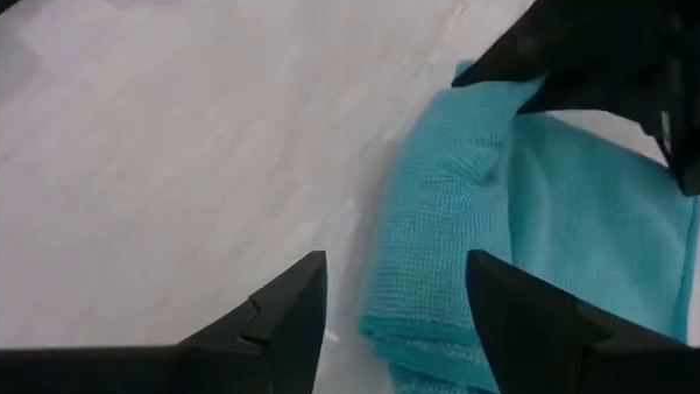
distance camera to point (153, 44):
18.1 cm.
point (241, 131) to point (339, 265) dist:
7.6 cm.
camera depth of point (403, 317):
12.4 cm.
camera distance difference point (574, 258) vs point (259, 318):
11.7 cm.
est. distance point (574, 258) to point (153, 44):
22.9 cm.
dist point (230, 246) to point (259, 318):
9.5 cm.
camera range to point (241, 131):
17.6 cm.
